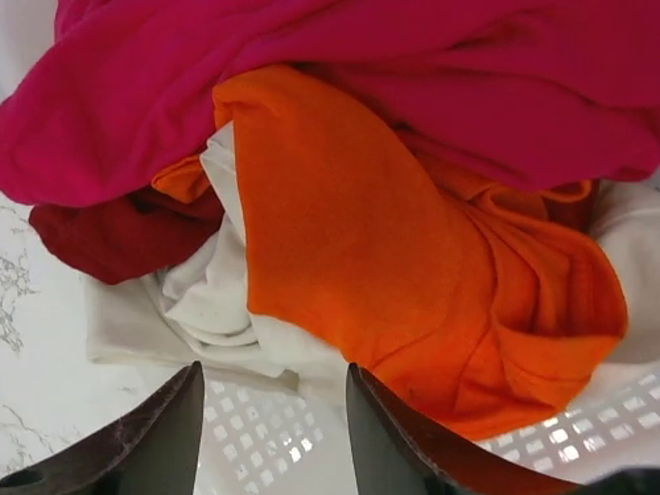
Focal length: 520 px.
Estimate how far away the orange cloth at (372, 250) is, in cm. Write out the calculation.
Actual span ≈ 15.5 cm
Edges: (241, 199), (615, 344)
Span in pixels = √((615 - 241)² + (344 - 199)²) = 401 px
Distance = focal length · actual span / span in pixels = 520 · 15.5 / 401 = 20.1 cm
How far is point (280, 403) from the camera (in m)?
0.292
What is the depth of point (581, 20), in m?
0.177
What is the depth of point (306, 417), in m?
0.303
